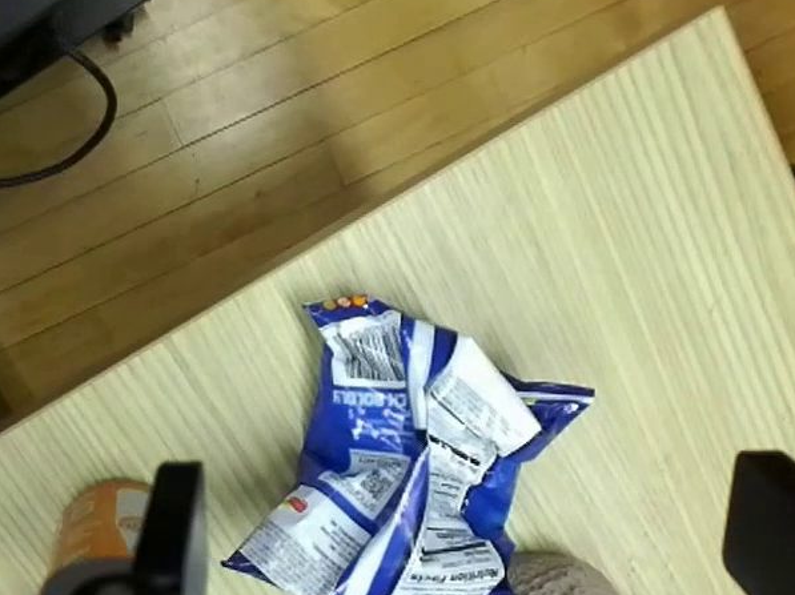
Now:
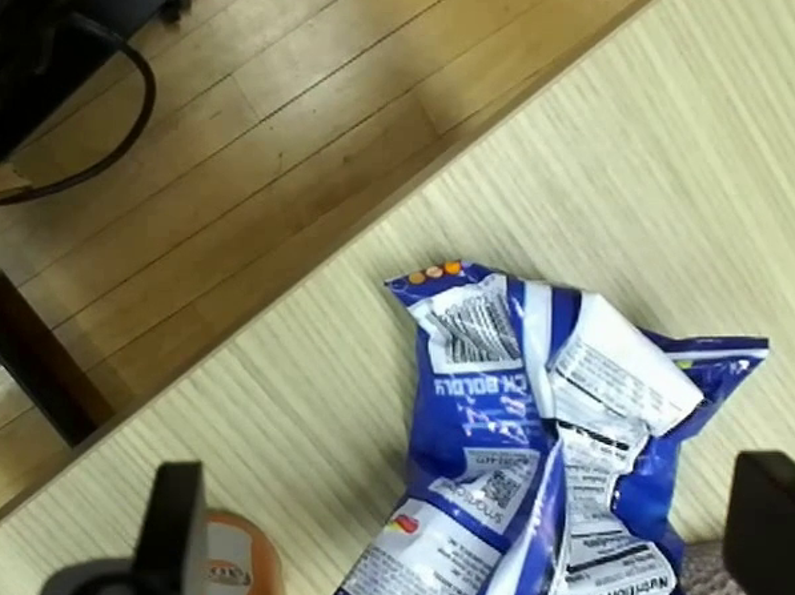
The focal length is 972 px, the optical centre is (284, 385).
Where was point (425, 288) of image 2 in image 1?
[335, 314]
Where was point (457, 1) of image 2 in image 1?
[376, 68]
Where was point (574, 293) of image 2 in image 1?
[452, 334]
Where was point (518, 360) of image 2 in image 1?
[402, 381]
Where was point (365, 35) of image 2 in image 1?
[290, 84]
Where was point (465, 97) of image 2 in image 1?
[371, 155]
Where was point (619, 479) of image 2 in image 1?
[470, 489]
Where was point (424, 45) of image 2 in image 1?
[341, 103]
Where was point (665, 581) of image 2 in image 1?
[495, 571]
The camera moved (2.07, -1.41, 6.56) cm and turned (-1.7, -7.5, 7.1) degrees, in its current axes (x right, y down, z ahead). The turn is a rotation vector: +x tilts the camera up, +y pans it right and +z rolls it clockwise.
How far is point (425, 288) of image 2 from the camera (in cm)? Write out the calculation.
Match in image 1: (335, 314)
Lens distortion: small
Corrected for the turn = (335, 314) rotated by (1.7, 7.5, -7.1) degrees = (453, 270)
Disparity in x = 453 - 425 = 28 px
Pixels from centre = 453 - 284 = 169 px
Depth = (focal length * move right - pixels from centre * move ahead) / disparity = (972 * 2.07 - 169 * 6.56) / 28 = (2012.04 - 1108.64) / 28 = 903.4 / 28 = 32.3 cm
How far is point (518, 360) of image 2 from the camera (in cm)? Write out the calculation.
Match in image 1: (402, 381)
Lens distortion: small
Corrected for the turn = (402, 381) rotated by (1.7, 7.5, -7.1) degrees = (531, 329)
Disparity in y = 329 - 360 = -31 px
Pixels from centre = 329 - 385 = -56 px
Depth = (focal length * move down - pixels from centre * move ahead) / disparity = (972 * (-1.41) - (-56) * 6.56) / (-31) = (-1370.52 - (-367.36)) / (-31) = -1003.16 / (-31) = 32.4 cm
